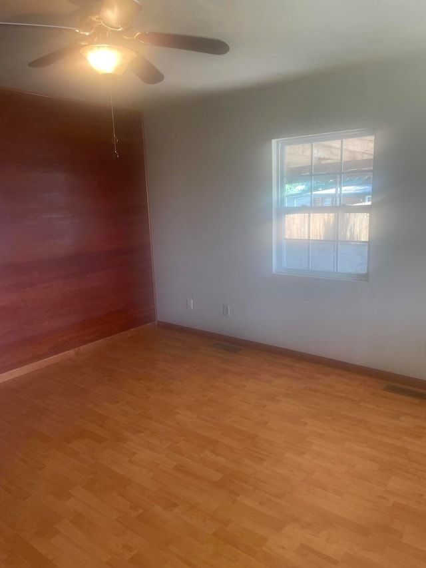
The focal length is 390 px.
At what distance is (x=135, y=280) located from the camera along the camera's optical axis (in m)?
4.56

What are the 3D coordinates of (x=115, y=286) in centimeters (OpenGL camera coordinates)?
(-108, -3, -434)

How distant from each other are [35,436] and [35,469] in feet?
1.23

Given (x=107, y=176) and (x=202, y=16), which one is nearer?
(x=202, y=16)

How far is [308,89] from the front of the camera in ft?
10.7

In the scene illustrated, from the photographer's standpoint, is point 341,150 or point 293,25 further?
point 341,150

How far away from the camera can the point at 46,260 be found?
12.0 ft

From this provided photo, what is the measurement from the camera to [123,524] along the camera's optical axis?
1.88 m

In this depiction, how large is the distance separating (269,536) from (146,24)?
2730mm

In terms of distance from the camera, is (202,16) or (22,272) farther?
(22,272)

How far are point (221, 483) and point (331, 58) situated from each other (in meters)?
2.90

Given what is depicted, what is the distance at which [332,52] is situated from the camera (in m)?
2.68

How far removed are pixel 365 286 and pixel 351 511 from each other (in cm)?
182

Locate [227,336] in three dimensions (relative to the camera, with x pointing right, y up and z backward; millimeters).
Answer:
(156, -574, -4266)

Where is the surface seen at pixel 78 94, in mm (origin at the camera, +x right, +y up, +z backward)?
(-1220, 1719, -3551)

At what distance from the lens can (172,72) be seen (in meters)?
2.99

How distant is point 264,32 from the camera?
2.33m

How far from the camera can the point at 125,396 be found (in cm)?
315

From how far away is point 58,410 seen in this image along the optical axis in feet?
9.71

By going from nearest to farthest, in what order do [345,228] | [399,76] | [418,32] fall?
[418,32] → [399,76] → [345,228]

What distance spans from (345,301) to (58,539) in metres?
2.66

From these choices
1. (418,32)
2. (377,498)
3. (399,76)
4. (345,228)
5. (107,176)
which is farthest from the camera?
(107,176)

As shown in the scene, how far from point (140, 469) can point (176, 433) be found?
0.38 m
